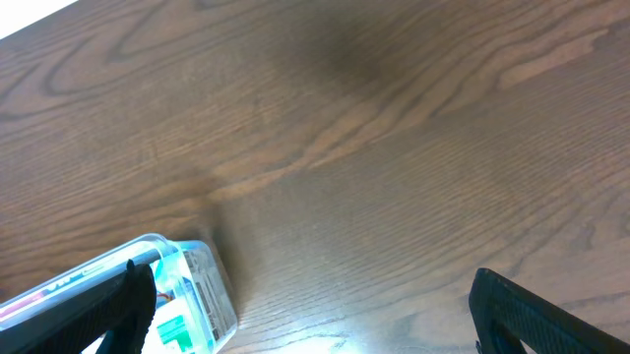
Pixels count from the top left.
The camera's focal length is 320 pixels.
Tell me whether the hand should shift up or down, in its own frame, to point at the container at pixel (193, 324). It's down in the gripper's frame.
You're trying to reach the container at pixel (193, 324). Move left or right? Confirmed: left.
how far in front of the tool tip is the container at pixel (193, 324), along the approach About 13.6 cm, forward only.
